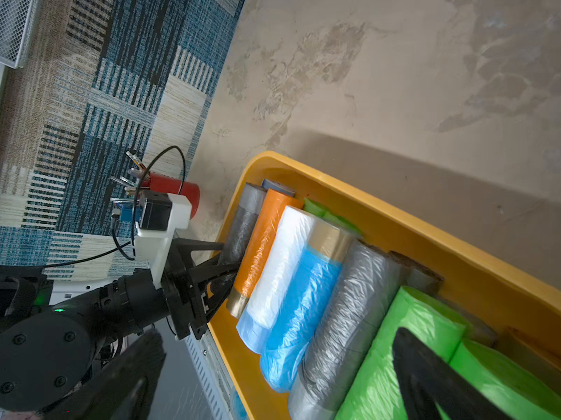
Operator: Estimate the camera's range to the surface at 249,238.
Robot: Roughly 30.4 cm from the viewpoint.
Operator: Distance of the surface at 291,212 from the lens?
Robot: It's 24.9 cm away.
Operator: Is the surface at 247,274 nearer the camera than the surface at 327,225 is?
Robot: No.
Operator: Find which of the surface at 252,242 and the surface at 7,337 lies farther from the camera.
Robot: That's the surface at 252,242.
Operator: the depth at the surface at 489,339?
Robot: Roughly 16.4 cm.
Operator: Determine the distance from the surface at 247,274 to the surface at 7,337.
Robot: Best guess: 18.9 cm.
